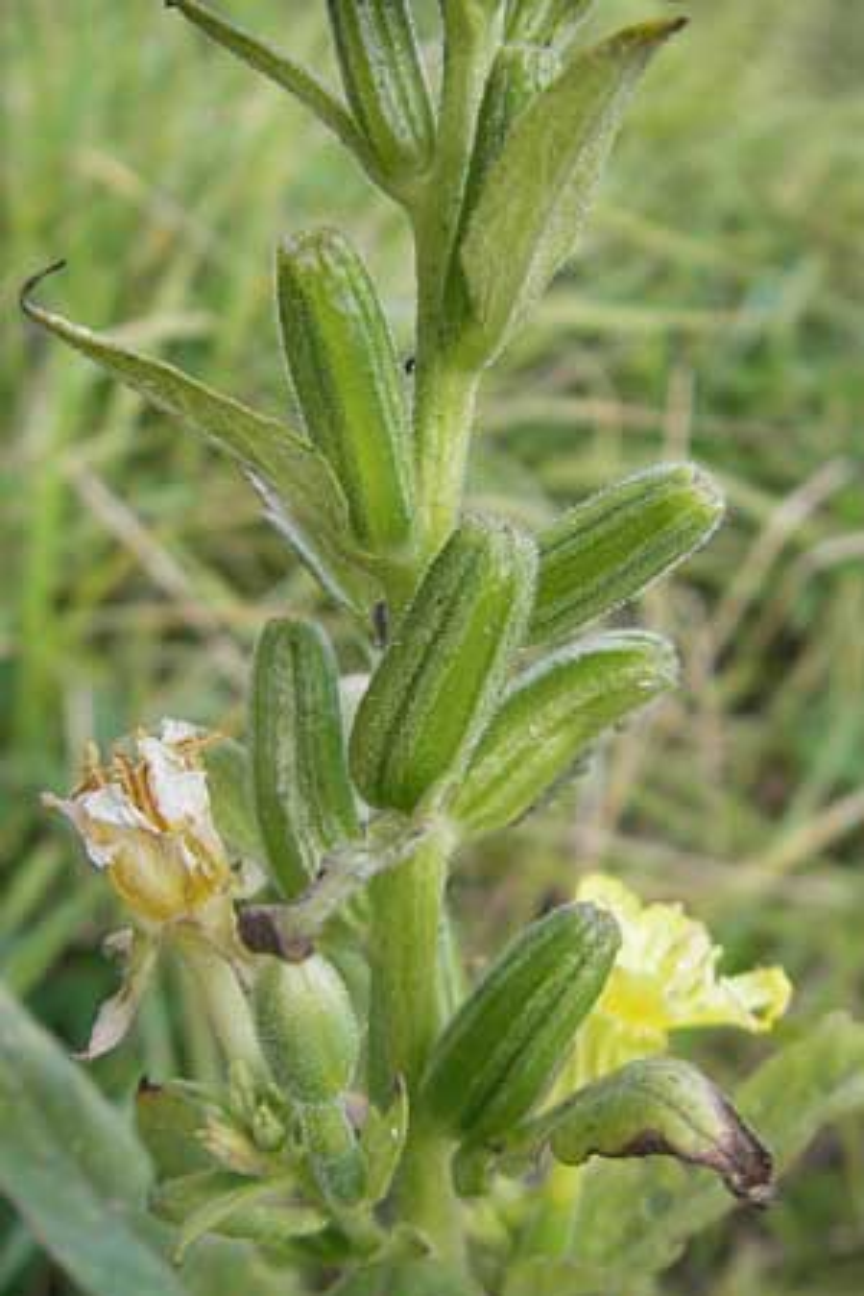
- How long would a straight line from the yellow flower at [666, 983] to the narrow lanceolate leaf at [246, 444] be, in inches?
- Best guess: 2.5 in.
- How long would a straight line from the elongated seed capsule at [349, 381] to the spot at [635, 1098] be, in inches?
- Best guess: 2.5 in.
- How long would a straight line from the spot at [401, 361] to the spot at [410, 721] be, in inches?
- Best guess: 1.3 in.
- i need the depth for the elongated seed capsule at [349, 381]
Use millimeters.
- I'd estimate 235 mm.
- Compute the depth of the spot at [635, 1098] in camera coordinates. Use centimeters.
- Roughly 23.2 cm from the viewpoint.
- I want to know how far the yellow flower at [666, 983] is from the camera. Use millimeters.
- About 257 mm.
